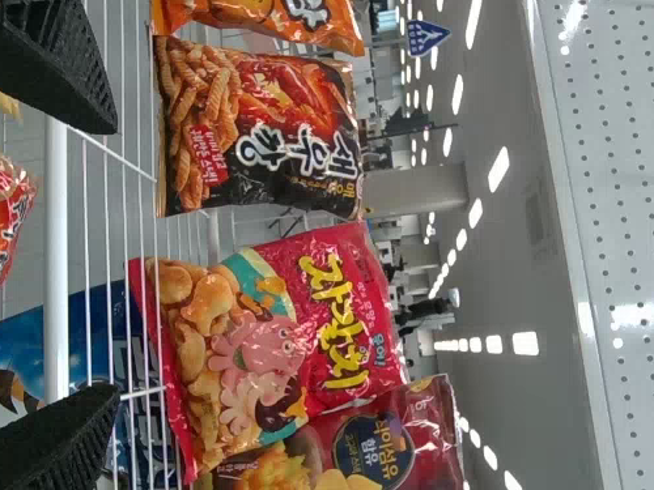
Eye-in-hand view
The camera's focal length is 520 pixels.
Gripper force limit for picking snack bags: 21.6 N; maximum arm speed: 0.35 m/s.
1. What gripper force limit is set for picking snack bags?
The gripper force limit is 21.6 N.
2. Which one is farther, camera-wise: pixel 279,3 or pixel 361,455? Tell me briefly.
Pixel 279,3 is the farther one.
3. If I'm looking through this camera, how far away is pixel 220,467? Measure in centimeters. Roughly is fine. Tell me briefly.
I'd estimate 40 centimetres.
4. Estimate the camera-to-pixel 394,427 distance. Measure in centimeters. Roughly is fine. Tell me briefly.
Roughly 43 centimetres from the viewpoint.
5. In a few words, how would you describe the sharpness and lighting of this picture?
Slightly soft, with bright overhead lights
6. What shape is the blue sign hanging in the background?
Roughly triangular
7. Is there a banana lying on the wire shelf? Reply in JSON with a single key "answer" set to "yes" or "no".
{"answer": "no"}
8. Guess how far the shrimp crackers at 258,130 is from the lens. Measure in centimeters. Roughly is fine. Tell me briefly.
Around 46 centimetres.
